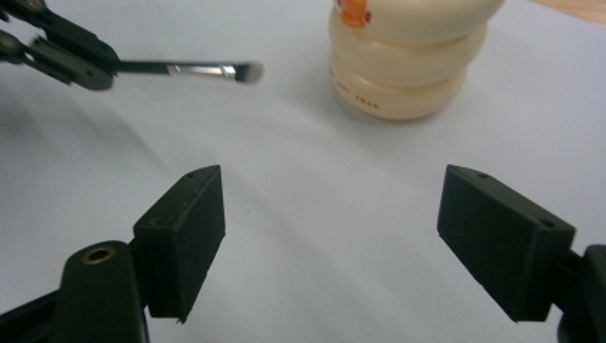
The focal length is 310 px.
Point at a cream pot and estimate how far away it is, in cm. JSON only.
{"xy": [408, 60], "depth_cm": 18.3}
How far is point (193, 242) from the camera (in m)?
0.074
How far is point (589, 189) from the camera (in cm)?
19.5
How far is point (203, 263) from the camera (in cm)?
8.1
